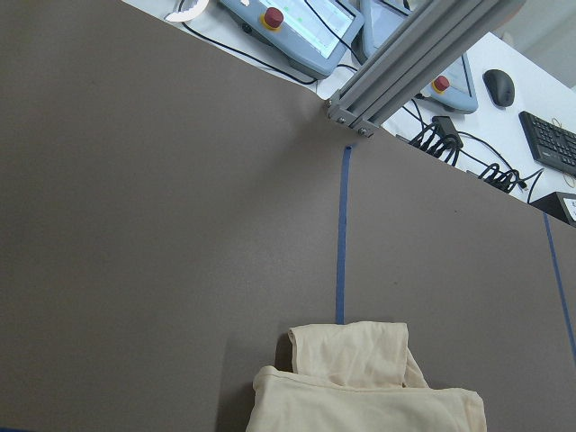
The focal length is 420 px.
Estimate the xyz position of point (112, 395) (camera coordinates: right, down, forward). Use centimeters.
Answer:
(-12.2, 12.3, 28.9)

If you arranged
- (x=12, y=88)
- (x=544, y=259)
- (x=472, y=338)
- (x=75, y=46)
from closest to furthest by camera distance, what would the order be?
(x=12, y=88) < (x=75, y=46) < (x=472, y=338) < (x=544, y=259)

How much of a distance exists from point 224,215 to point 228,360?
0.422 ft

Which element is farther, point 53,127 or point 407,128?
point 407,128

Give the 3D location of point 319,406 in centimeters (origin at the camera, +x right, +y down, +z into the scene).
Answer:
(2.5, 15.7, 35.0)

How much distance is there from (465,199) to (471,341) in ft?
0.667

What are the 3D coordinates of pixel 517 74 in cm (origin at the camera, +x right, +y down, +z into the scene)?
(61.5, -38.8, 112.4)

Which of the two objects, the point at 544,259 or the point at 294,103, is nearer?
the point at 294,103

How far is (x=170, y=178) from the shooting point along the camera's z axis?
1.240ft

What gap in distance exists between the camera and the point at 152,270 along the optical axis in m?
0.338

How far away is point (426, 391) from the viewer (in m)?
0.409

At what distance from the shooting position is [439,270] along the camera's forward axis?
1.657 ft

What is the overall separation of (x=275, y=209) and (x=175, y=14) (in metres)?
0.360

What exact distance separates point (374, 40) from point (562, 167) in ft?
1.901

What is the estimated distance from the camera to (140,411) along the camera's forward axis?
29.4 cm

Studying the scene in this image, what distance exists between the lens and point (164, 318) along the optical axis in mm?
327

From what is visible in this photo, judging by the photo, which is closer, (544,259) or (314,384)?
(314,384)

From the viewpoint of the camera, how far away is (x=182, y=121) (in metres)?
0.409

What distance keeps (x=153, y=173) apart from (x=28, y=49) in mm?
151

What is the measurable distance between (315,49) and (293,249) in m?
0.413

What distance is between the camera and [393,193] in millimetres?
519

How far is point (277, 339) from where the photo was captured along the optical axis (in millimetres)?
369

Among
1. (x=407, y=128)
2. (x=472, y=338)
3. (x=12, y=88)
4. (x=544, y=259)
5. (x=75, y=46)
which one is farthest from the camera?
(x=407, y=128)
